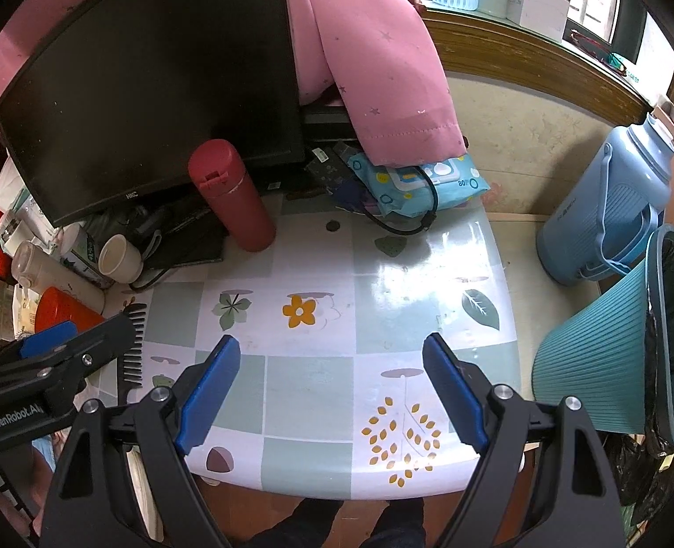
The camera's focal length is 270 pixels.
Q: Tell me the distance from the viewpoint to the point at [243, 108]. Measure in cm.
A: 23.7 centimetres.
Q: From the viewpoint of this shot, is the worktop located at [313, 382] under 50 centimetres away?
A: Yes.
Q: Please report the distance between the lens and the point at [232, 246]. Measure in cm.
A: 37.2 centimetres.
